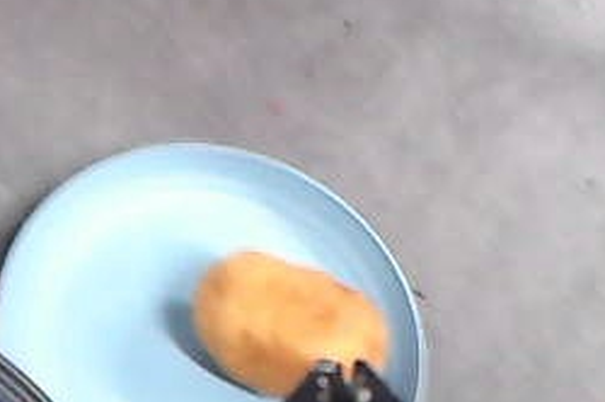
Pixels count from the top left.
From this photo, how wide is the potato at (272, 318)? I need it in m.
0.06 m

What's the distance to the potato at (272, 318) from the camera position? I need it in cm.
46 cm

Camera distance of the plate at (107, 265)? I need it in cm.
51 cm

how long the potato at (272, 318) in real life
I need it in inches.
3 in

